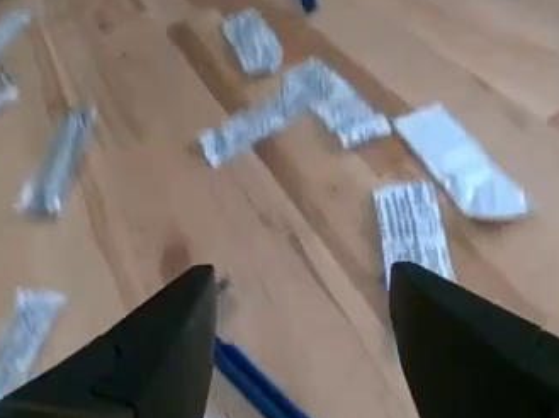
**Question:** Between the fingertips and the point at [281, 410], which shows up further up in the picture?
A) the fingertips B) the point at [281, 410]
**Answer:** A) the fingertips

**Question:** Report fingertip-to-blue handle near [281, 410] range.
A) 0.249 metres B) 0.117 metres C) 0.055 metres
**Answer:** B) 0.117 metres

